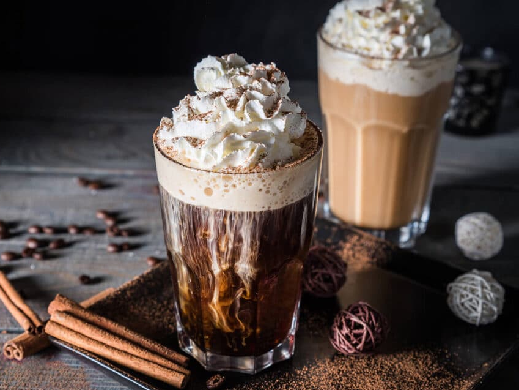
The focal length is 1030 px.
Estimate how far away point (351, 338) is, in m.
0.575
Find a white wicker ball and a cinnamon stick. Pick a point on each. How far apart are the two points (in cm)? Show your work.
White wicker ball: at (475, 297), depth ~ 59.7 cm
Cinnamon stick: at (118, 356), depth ~ 56.5 cm
Difference across the image ~ 20.7 cm
Depth difference = 59.7 - 56.5 = 3.2 cm
Straight-line distance = sqrt(difference across the image**2 + depth difference**2) = sqrt(20.7**2 + 3.2**2) = 20.9 cm
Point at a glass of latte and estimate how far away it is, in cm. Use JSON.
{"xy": [238, 212], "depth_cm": 51.7}
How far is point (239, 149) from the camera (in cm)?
50.9
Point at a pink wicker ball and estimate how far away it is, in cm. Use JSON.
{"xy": [358, 330], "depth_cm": 57.5}
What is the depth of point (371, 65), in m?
0.651
